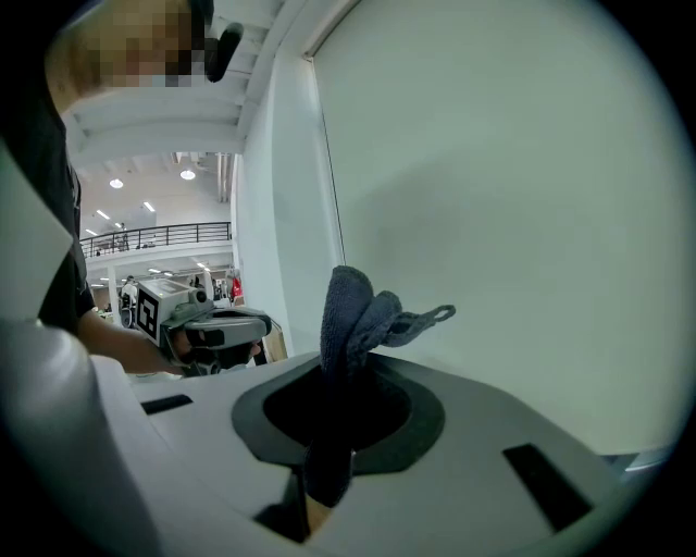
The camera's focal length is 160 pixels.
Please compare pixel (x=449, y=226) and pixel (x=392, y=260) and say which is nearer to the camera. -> pixel (x=449, y=226)
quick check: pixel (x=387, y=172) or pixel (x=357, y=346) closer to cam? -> pixel (x=357, y=346)
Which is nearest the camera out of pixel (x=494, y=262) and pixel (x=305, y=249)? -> pixel (x=494, y=262)
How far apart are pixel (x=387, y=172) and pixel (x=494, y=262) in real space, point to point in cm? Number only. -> 33.3
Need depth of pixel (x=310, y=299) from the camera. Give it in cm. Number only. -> 52.3
